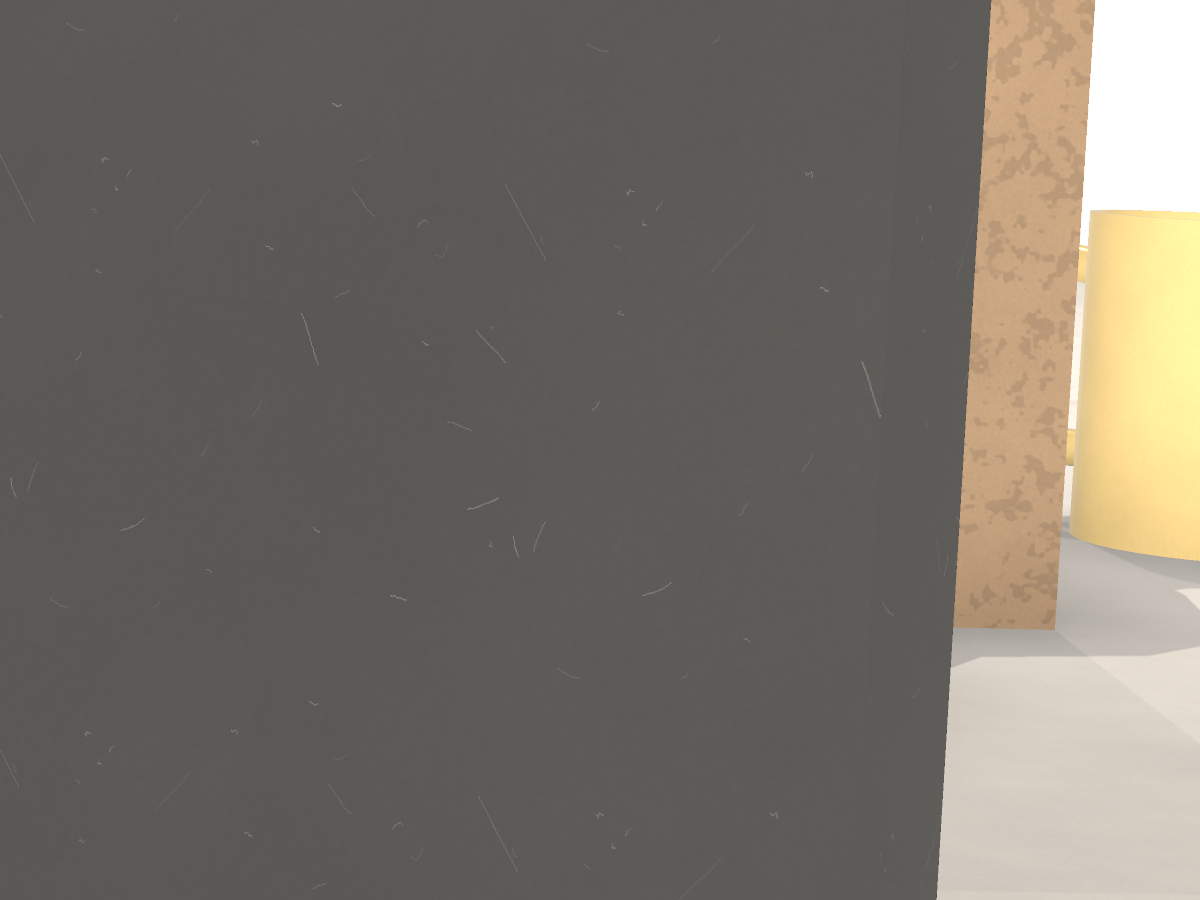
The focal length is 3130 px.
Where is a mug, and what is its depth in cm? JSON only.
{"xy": [1139, 385], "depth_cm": 78.4}
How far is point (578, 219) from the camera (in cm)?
25.9
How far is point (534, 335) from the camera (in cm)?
26.2
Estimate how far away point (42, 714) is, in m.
0.29
